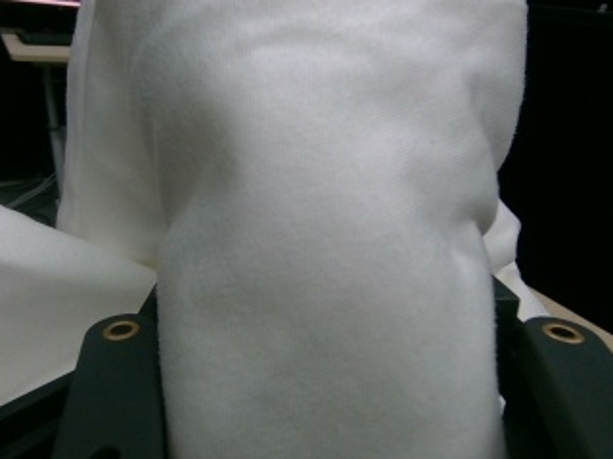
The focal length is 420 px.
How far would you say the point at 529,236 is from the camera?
4.482ft

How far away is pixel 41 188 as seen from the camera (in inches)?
74.50

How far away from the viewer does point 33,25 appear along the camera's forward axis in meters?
1.635

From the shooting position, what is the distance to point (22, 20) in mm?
1630

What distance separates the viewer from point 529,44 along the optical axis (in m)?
1.260

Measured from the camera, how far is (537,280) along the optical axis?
1.366 m
